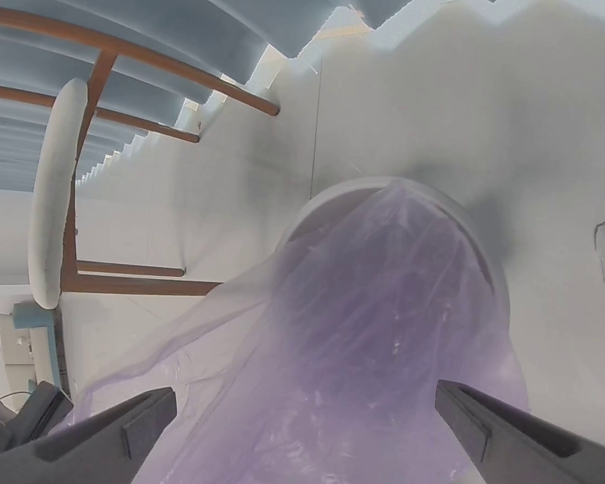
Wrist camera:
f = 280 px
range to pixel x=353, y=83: 53.0cm
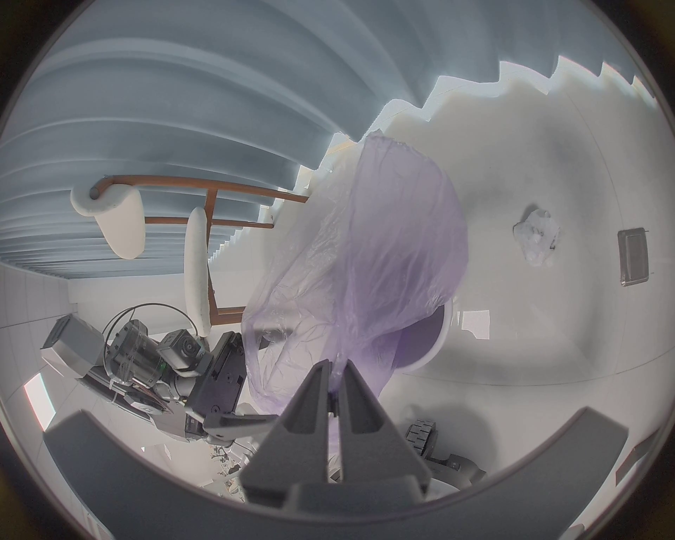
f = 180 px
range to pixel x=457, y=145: 35.5cm
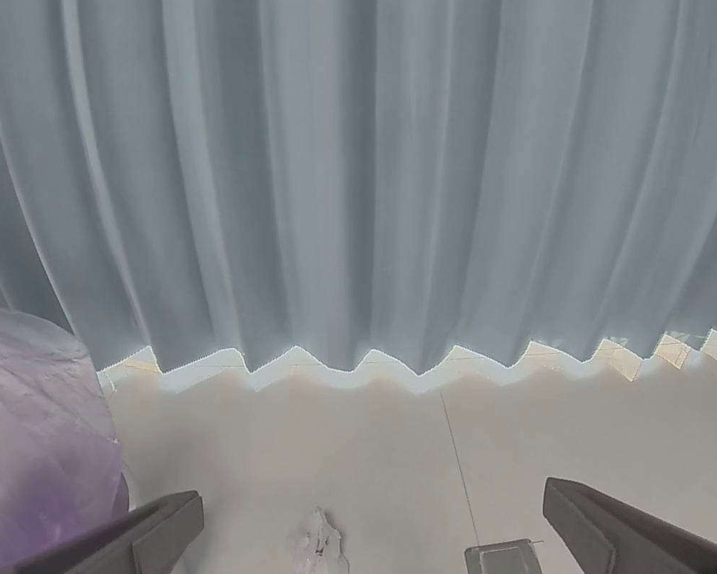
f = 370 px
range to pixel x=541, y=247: 67.5cm
